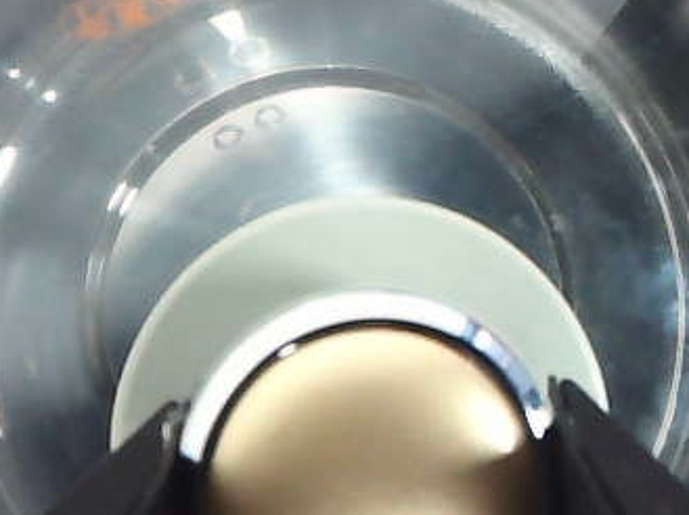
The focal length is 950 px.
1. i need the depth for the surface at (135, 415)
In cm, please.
Somewhere near 13.6 cm.
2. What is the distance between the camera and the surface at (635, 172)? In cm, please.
Depth: 25.1 cm.
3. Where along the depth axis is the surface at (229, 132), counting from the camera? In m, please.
I'd say 0.260 m.
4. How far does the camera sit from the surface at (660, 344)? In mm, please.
Looks like 252 mm.
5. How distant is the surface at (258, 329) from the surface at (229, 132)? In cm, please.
The distance is about 15.5 cm.
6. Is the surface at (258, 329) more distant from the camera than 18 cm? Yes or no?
no
